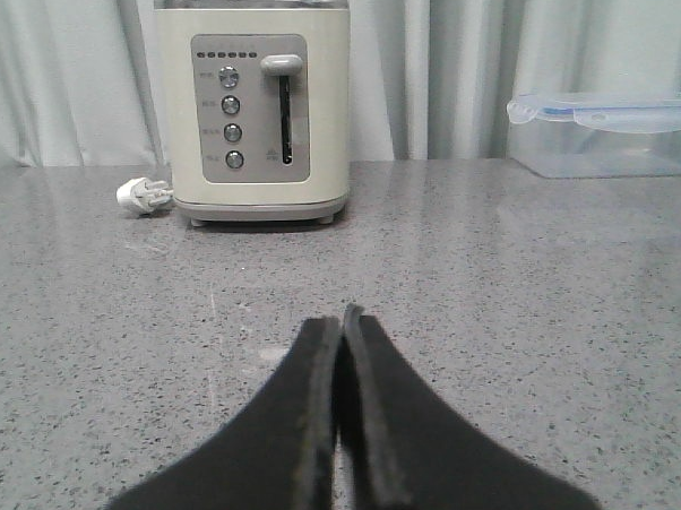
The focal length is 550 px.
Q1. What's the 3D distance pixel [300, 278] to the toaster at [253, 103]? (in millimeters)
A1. approx 137 mm

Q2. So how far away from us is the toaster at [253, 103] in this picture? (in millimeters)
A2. Roughly 406 mm from the viewpoint.

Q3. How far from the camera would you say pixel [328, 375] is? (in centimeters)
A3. That's 9.5 cm.

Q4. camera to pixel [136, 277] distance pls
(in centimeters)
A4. About 38.0 cm.

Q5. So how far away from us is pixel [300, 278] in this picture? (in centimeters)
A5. Looks like 37.5 cm.

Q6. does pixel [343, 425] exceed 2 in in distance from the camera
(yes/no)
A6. yes

